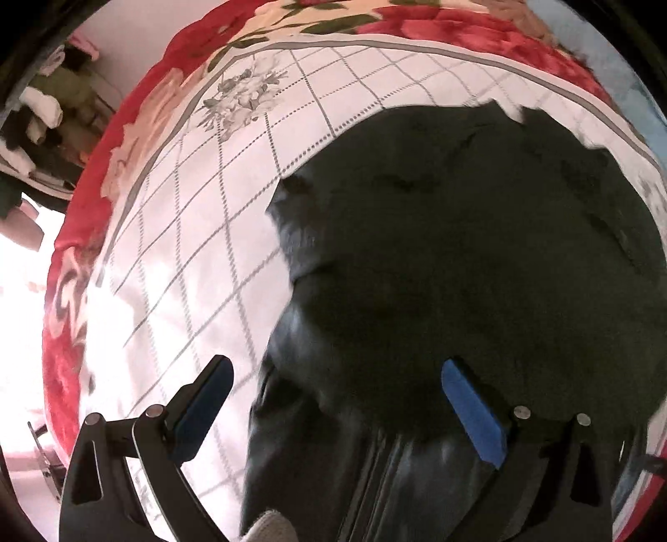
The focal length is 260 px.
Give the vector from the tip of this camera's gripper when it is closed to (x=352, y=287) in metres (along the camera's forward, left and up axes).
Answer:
(0.013, -0.009, 0.033)

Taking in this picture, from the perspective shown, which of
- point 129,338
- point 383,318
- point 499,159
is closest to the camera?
point 383,318

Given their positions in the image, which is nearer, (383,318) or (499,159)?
(383,318)

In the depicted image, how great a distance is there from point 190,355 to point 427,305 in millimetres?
183

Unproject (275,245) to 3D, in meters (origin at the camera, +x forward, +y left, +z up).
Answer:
(0.185, 0.045, 0.029)

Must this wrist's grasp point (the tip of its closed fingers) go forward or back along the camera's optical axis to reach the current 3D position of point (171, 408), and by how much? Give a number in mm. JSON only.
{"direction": "back", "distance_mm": 66}

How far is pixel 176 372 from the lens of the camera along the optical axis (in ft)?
0.59

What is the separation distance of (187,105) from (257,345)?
0.36 m

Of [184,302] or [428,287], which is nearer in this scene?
[428,287]

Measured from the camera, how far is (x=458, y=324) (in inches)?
5.29

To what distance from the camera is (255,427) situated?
0.14 metres

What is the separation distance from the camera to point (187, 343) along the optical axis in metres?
0.18

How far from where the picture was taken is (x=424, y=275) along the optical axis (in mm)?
145

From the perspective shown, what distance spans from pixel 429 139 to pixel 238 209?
0.17 meters

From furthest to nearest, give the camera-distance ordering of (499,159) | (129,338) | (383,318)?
(129,338) → (499,159) → (383,318)

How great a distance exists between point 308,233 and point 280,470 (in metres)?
0.15

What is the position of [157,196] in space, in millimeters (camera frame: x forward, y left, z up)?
(219, 197, 96)

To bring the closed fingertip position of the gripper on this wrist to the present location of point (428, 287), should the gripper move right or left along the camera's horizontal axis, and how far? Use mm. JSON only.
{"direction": "right", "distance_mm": 53}

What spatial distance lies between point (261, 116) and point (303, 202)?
0.478 feet

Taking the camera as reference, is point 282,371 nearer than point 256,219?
Yes

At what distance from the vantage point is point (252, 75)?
25.1cm

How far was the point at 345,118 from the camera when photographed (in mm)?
201

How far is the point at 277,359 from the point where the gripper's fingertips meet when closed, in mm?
38

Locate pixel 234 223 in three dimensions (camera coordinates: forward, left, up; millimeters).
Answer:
(195, 85, 50)

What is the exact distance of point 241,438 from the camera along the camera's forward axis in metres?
0.16

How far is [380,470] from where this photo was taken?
0.12 meters

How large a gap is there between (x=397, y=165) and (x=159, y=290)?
0.23 meters
